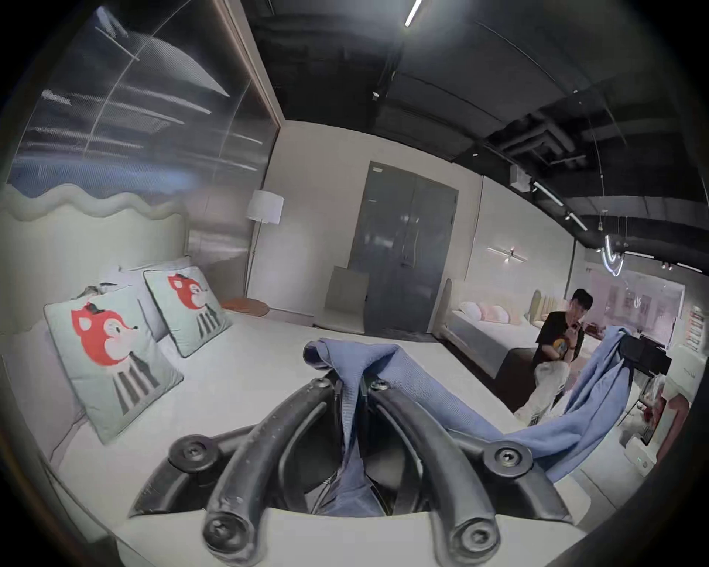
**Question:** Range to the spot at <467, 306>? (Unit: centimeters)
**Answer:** 271.1

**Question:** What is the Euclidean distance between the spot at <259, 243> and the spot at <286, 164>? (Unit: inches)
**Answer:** 45.9

